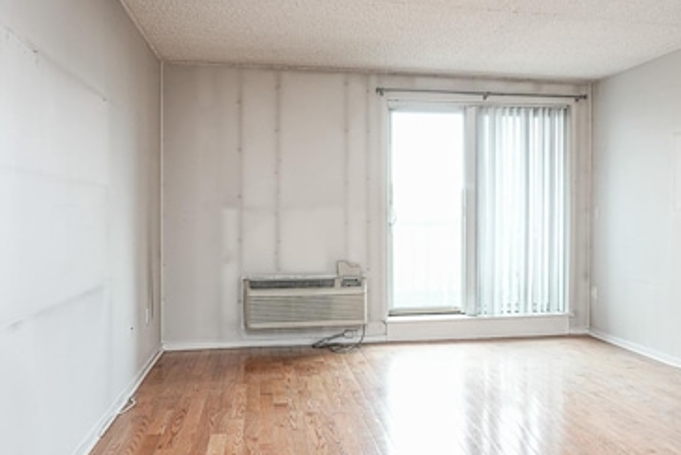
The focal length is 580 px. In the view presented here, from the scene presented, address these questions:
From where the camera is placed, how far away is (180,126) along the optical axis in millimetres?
5000

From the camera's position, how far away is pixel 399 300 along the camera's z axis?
17.6 feet

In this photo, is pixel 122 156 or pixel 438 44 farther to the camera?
pixel 438 44

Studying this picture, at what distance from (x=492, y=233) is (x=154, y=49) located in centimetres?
321

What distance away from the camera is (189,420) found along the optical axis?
10.8ft

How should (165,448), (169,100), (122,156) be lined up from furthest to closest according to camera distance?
1. (169,100)
2. (122,156)
3. (165,448)

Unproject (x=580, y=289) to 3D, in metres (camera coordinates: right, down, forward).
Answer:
(2.32, 0.59, 5.43)

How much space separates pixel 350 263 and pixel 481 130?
1.70 meters

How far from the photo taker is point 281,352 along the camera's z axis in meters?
4.91

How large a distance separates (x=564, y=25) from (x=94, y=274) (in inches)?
126

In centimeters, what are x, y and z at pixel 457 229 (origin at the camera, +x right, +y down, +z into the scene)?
(110, 2, 535)

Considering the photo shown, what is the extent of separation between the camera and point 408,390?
12.4ft

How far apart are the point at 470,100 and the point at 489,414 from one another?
300cm

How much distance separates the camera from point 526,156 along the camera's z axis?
5.27 m

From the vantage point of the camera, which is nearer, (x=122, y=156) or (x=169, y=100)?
(x=122, y=156)

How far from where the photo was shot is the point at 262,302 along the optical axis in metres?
4.92

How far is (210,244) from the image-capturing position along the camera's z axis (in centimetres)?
506

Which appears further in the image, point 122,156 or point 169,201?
point 169,201

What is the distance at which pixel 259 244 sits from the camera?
16.7 ft

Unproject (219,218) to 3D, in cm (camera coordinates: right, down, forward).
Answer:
(-100, -8, 507)

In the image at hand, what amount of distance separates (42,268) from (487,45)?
3.31m

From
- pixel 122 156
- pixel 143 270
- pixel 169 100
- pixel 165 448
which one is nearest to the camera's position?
pixel 165 448

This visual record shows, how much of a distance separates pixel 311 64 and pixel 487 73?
5.12 ft
